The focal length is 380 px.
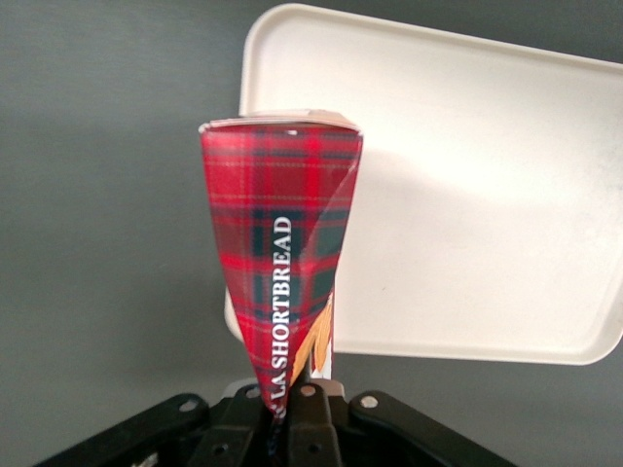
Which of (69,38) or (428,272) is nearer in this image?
(69,38)

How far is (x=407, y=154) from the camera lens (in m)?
0.300

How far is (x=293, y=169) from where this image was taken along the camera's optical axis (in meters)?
0.087

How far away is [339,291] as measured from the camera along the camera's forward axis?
0.331 meters

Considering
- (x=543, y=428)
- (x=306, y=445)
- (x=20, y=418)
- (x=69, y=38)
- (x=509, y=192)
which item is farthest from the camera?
(x=543, y=428)

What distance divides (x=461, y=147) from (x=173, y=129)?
0.736 feet

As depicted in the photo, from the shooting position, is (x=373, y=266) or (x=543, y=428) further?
(x=543, y=428)

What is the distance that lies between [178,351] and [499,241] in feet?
0.993

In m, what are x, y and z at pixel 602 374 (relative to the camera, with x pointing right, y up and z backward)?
(0.301, -0.142, -0.392)

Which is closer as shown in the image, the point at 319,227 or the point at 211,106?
the point at 319,227

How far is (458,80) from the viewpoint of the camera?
28.6cm

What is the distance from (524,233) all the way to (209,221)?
27.2 centimetres

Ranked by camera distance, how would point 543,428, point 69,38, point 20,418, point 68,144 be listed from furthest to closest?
point 543,428 > point 20,418 > point 68,144 > point 69,38

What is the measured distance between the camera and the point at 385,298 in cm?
33.8

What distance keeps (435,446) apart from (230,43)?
0.890ft

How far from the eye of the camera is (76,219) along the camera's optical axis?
0.292 m

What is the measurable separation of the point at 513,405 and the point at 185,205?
38.3 cm

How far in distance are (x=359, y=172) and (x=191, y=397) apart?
226mm

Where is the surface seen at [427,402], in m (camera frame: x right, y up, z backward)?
(0.115, -0.166, -0.382)

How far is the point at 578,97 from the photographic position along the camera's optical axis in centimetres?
30.0

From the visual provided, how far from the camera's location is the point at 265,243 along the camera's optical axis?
0.306ft

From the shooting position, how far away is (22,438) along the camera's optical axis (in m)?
0.351

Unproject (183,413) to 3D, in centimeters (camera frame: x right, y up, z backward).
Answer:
(-3.6, -4.9, -10.4)
